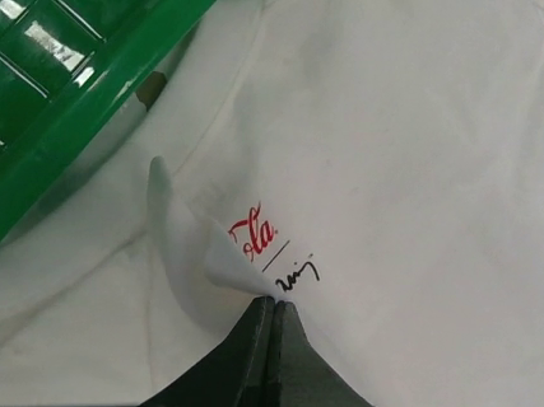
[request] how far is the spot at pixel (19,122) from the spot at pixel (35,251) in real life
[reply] 5.1cm
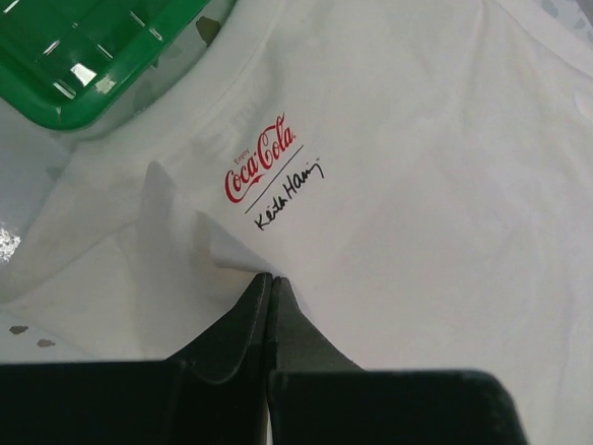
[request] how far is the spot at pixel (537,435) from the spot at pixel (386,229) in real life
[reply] 28.7cm
